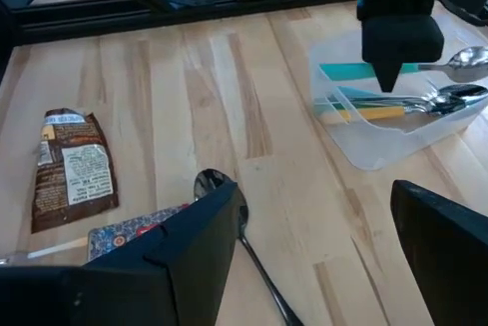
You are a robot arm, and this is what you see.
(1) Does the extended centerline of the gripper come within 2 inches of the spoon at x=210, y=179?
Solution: no
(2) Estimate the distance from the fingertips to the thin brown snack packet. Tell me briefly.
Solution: About 12.2 inches straight-line.
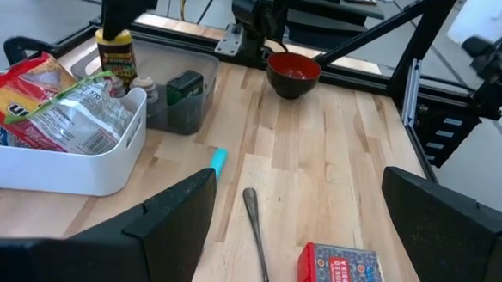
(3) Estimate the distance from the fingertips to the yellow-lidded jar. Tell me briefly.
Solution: About 16.9 inches straight-line.
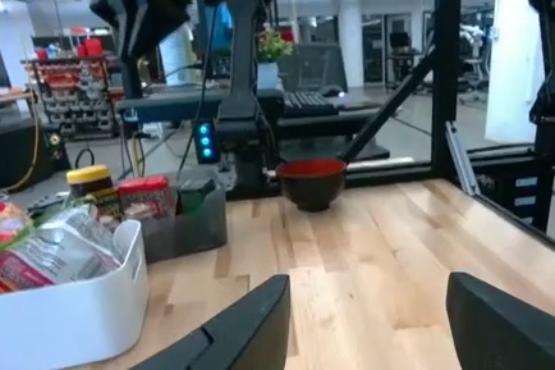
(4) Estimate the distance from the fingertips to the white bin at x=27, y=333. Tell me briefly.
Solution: About 13.6 inches straight-line.
